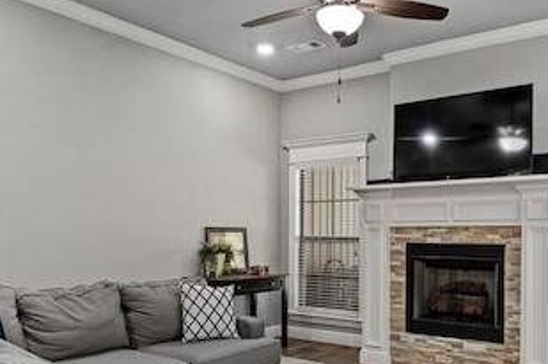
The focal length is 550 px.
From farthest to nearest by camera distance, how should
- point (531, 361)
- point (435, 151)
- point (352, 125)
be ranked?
point (352, 125), point (435, 151), point (531, 361)

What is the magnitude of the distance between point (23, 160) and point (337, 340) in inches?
142

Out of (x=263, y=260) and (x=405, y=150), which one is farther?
(x=263, y=260)

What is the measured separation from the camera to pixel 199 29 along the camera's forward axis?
5.00 m

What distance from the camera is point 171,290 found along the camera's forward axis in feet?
12.8

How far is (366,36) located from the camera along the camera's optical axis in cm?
511

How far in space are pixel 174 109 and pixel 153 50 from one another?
0.54 meters

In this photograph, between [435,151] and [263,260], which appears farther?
[263,260]

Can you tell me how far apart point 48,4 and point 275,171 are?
296 centimetres

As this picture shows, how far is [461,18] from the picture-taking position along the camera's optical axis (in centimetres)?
461

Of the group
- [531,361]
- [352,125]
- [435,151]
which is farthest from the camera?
[352,125]

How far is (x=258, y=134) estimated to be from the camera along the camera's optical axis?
6276mm

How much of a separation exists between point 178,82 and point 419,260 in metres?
2.82

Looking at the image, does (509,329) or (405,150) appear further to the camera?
(405,150)

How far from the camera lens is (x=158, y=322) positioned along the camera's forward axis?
3671 millimetres

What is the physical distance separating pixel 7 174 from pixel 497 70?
409 cm

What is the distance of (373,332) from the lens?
5.05 m

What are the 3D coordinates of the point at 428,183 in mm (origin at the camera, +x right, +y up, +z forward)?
(1385, -25, 4807)

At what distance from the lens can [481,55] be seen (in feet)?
16.4

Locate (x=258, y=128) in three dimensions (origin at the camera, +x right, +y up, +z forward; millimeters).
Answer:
(-161, 577, 6283)

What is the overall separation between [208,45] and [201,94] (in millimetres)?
490

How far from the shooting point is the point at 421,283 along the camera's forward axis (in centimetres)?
499

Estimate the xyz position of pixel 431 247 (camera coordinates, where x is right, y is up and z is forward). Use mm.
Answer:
(1452, -606, 4871)
